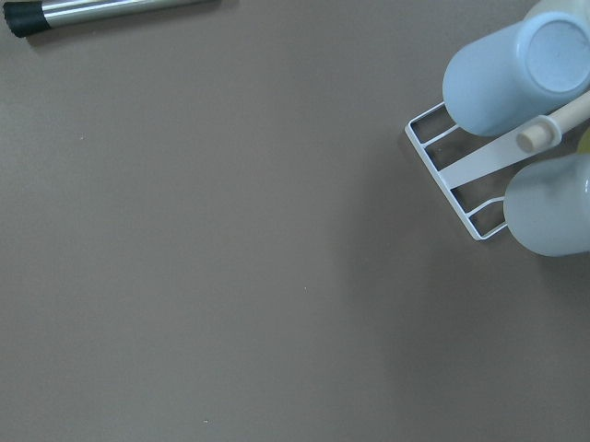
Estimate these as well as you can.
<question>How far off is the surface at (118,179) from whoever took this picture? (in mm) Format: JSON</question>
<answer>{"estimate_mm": 412}</answer>
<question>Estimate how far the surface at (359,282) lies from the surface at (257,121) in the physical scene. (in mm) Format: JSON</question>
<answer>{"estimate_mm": 184}</answer>
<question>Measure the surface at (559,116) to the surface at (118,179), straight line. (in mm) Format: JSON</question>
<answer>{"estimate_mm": 362}</answer>
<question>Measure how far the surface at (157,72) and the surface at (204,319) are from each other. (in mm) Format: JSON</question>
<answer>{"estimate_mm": 245}</answer>
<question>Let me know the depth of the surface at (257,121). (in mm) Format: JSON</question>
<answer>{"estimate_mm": 419}</answer>
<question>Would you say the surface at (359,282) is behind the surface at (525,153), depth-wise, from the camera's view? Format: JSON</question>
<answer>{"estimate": true}</answer>
